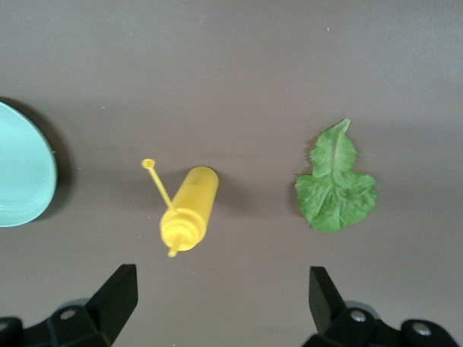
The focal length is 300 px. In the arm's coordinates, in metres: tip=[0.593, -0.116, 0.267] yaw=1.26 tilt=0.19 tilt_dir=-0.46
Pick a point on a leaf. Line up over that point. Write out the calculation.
Leaf: pixel (337, 197)
Going straight down, the gripper lands at: (240, 151)
Gap right in the picture ≈ 0.142 m
Gap up in the picture ≈ -0.068 m
Picture right, in the arm's axes = (cos(yaw), sin(yaw)) = (cos(1.26), sin(1.26)) = (0.306, 0.952)
Picture up, in the arm's axes = (-sin(yaw), cos(yaw)) = (-0.952, 0.306)
Move = gap right · picture right + gap up · picture up = 0.142 · (0.306, 0.952) + (-0.068) · (-0.952, 0.306) = (0.108, 0.114) m
Target = tip + move = (0.593, -0.116) + (0.108, 0.114) = (0.701, -0.002) m
Distance to move = √(0.108² + 0.114²) = 0.157 m
Already lined up (within 0.02 m)? 0.157 ≥ 0.02, so no
